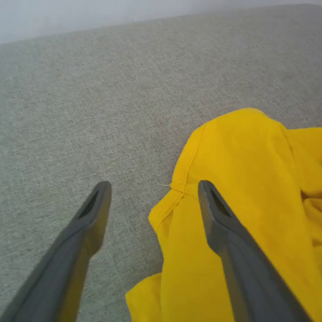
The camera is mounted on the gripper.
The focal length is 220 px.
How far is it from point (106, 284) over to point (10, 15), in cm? I'd say 40.2 cm.
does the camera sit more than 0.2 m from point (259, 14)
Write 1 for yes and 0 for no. 1
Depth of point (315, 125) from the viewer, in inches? About 9.4 in.
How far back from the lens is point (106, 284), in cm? Close to 14.0 cm.
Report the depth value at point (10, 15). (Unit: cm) It's about 32.3 cm away.
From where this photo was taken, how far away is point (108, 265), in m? The camera is 0.145 m from point (108, 265).
